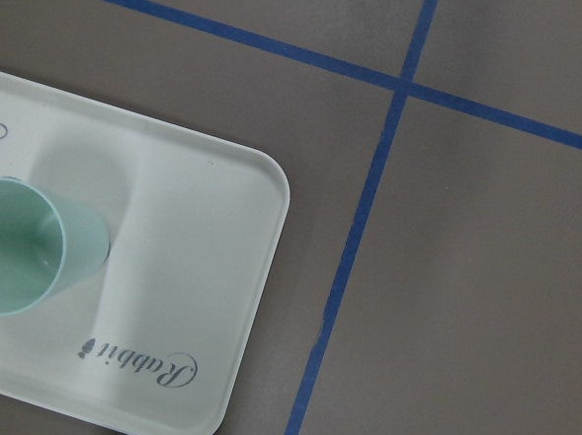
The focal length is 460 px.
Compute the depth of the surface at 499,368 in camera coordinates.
I'd estimate 13.2 in.
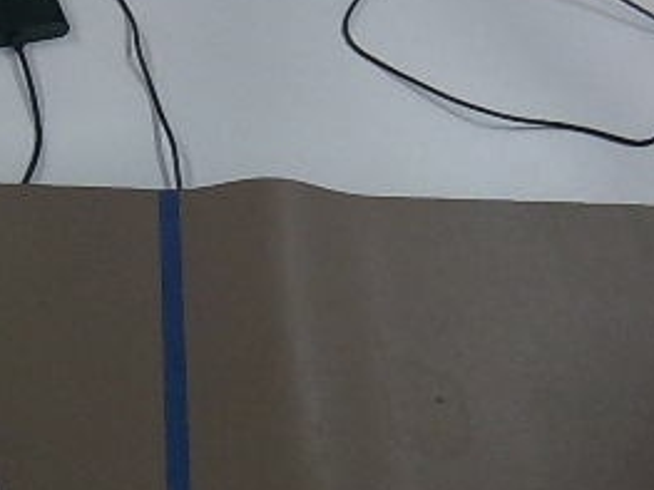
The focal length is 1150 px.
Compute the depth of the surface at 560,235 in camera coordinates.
I'd estimate 23.5 in.
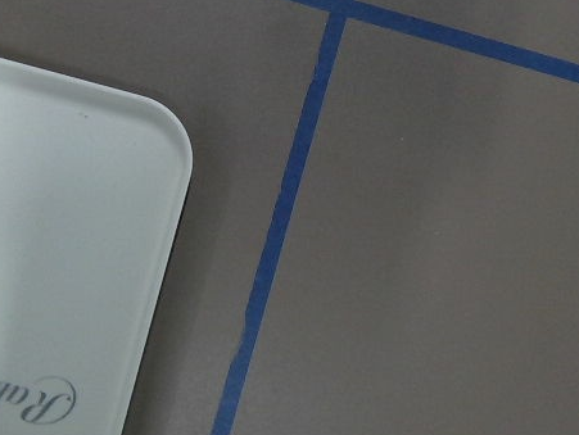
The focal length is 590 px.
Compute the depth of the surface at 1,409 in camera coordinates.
I'd estimate 12.8 in.
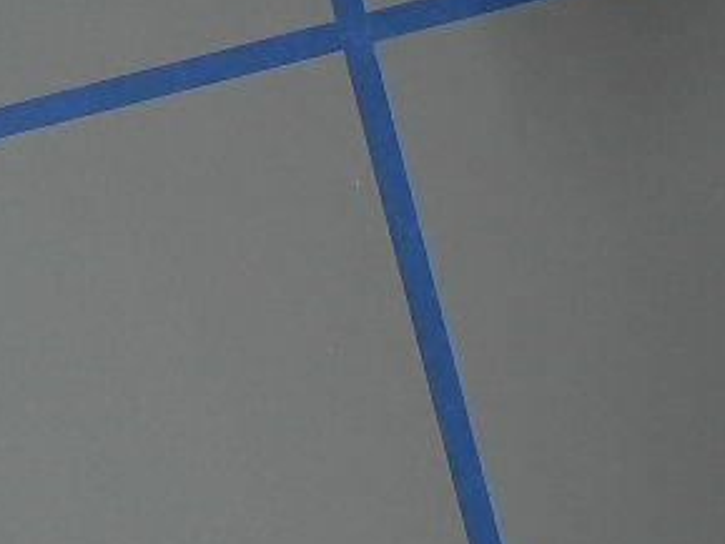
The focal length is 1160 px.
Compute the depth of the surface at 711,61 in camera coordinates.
I'd estimate 15.3 in.
